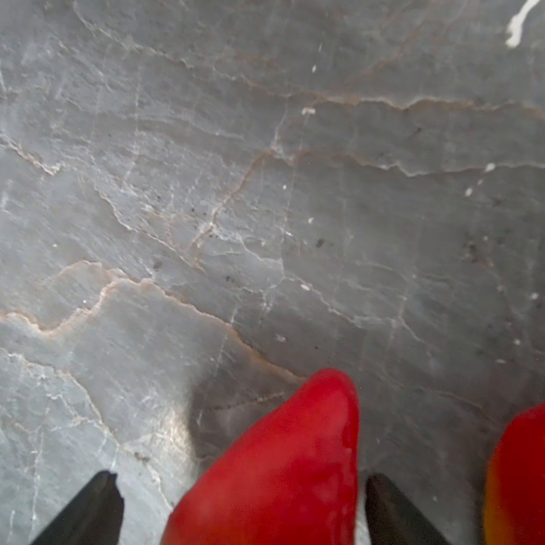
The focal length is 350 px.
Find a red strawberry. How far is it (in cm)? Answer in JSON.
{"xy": [258, 534], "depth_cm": 7.8}
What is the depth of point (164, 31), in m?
0.133
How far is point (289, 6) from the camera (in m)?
0.126
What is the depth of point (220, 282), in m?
0.128
